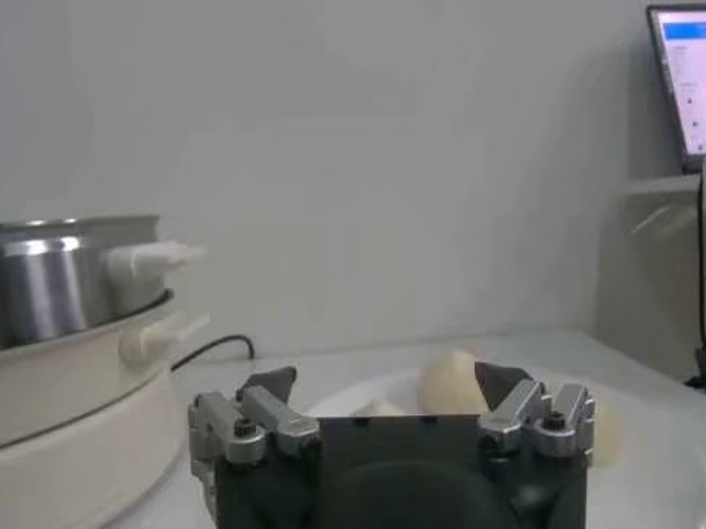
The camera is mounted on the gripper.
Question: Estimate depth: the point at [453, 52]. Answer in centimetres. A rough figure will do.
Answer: 70

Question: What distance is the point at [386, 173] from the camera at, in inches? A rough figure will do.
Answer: 28

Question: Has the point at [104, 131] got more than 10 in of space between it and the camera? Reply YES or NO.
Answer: YES.

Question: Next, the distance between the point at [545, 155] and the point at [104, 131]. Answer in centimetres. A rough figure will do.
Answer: 65

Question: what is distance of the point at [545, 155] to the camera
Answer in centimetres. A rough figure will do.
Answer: 73

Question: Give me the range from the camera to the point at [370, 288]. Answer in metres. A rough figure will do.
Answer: 0.73

